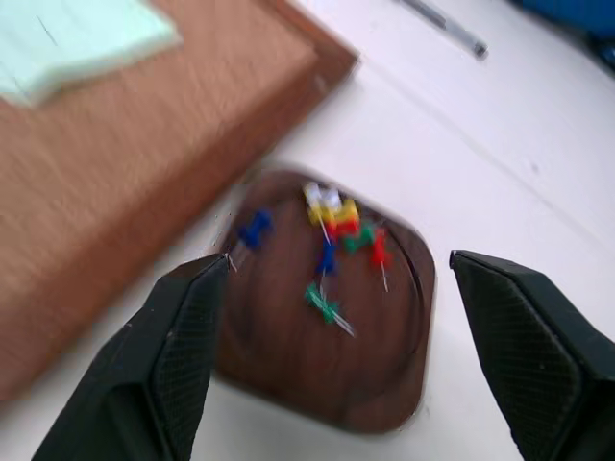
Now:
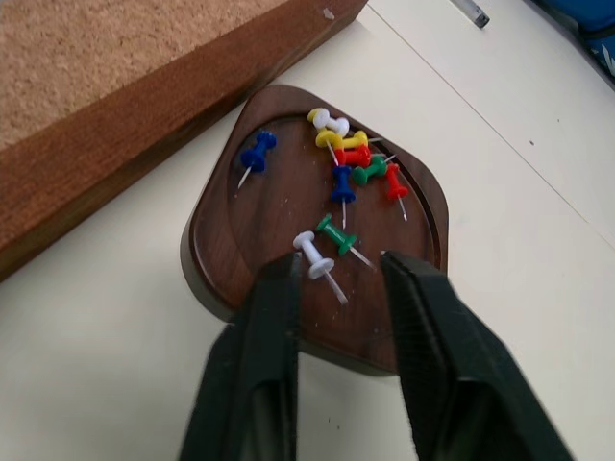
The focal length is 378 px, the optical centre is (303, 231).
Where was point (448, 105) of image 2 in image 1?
[444, 144]
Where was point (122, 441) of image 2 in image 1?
out of view
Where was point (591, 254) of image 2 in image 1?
[601, 276]
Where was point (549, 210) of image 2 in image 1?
[553, 237]
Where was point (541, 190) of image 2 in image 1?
[544, 217]
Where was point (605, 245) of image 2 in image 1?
out of view
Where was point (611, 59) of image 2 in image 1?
out of view
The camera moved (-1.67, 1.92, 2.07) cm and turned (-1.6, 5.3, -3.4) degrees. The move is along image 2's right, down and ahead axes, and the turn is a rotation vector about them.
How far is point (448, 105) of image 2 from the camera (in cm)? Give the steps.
Same point in image 1: (444, 144)
Lens distortion: small
Without the rotation = (444, 144) rotated by (1.6, -5.3, 3.4) degrees = (411, 143)
Parallax in y = 143 - 105 = 38 px
Pixels from centre = 143 - 231 = -88 px
Depth = (focal length * move down - pixels from centre * move ahead) / parallax = (378 * 1.92 - (-88) * 2.07) / 38 = (725.76 - (-182.16)) / 38 = 907.92 / 38 = 23.9 cm
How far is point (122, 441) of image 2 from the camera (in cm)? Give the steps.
Same point in image 1: out of view, so can't triangulate
Depth by eye ≈ 8.0 cm
